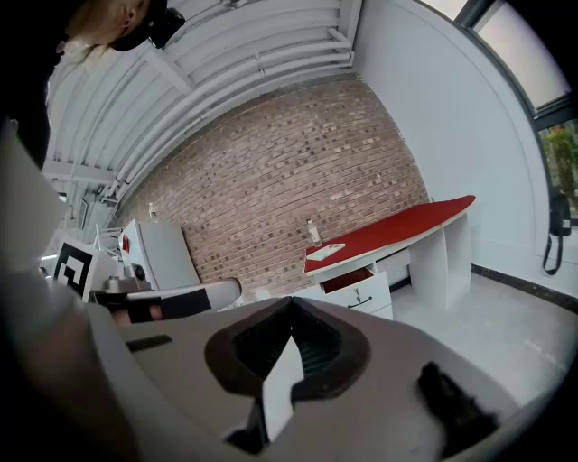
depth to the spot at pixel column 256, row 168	1.26 meters
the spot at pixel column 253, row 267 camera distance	1.32 meters
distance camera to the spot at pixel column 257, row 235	1.29 meters
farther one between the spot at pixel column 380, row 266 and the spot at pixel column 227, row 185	The spot at pixel column 227, row 185
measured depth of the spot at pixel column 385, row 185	1.13 meters
